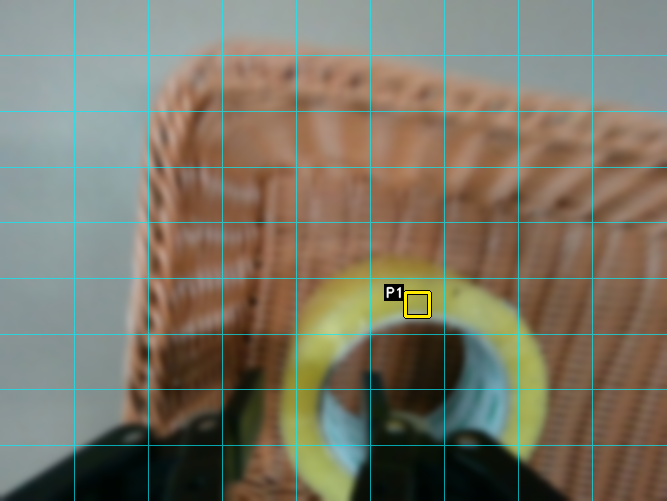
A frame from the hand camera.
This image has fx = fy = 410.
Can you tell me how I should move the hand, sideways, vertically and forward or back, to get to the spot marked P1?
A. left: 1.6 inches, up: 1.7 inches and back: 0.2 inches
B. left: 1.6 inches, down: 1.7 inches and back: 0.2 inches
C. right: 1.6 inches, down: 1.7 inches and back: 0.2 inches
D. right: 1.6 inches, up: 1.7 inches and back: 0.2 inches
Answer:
D
